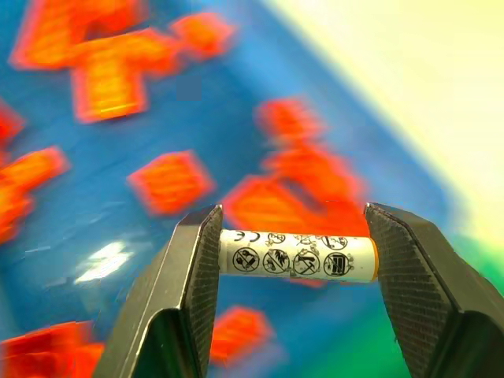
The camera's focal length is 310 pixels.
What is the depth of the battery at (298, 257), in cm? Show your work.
Physical size ≈ 1.3 cm
Opposite edges: (297, 277), (300, 235)
Apparent size = √((300 − 297)² + (277 − 235)²) = 42 px
Distance from the camera = focal length × physical size / apparent size = 310 × 1.3 / 42 = 9.6 cm
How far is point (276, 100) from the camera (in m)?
0.21
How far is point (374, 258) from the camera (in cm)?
9.2
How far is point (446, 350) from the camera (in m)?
0.06
